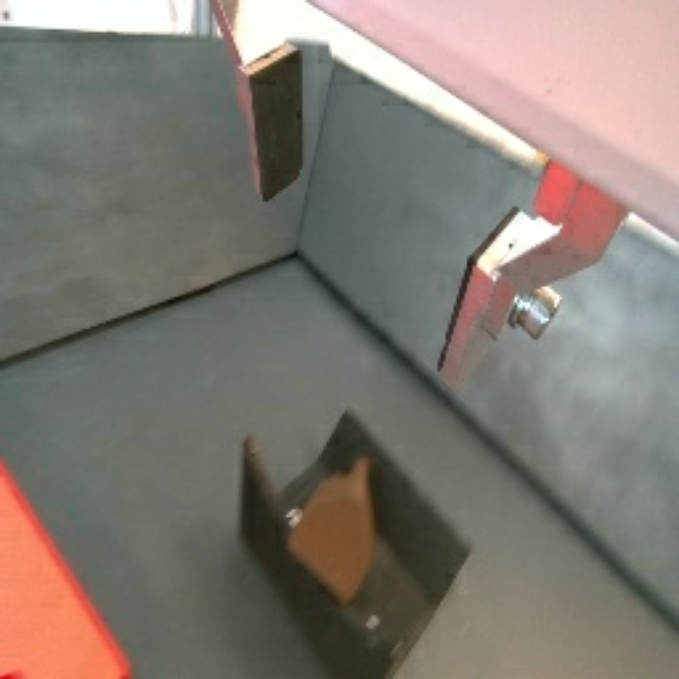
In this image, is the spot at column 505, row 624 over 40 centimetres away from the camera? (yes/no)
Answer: No
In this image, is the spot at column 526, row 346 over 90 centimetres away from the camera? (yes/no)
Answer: No
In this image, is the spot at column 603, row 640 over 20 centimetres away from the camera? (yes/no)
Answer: Yes
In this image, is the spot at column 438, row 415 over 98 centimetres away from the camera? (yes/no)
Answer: No
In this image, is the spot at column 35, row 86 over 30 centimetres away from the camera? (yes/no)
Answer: Yes
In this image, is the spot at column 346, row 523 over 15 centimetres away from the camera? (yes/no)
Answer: Yes
